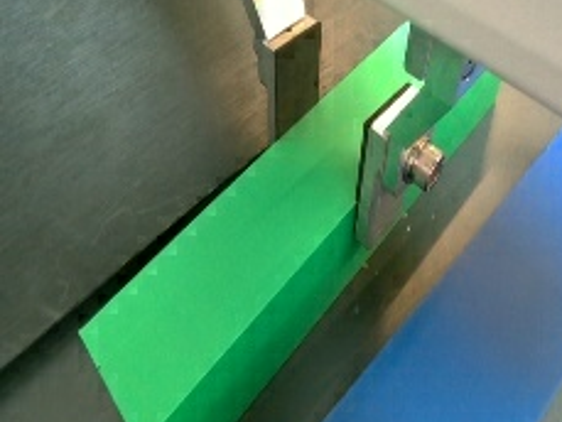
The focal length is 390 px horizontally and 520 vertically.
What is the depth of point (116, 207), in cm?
15.8
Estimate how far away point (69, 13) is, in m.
0.150
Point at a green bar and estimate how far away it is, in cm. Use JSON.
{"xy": [187, 344], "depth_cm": 10.7}
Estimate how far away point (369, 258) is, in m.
0.165
